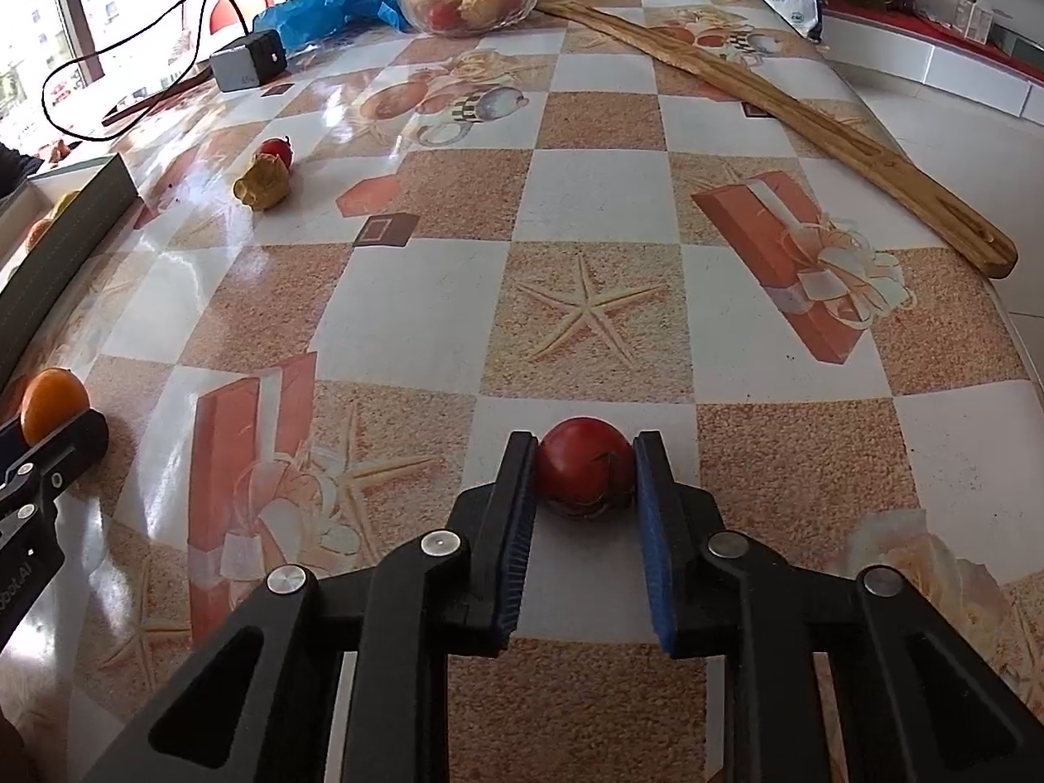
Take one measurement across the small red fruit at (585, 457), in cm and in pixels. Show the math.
True size ≈ 2.3 cm
Endpoints: (585, 416), (585, 516)
Size in the image = 516 − 416 = 100 px
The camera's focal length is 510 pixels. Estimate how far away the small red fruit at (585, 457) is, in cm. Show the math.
Depth = focal length × true size ÷ size in the image = 510 × 2.3 ÷ 100 = 11.7 cm
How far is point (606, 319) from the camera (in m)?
0.158
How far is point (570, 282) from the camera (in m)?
0.169
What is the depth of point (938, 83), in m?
1.474
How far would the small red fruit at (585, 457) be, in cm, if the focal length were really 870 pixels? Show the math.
Depth = focal length × true size ÷ size in the image = 870 × 2.3 ÷ 100 = 20.0 cm
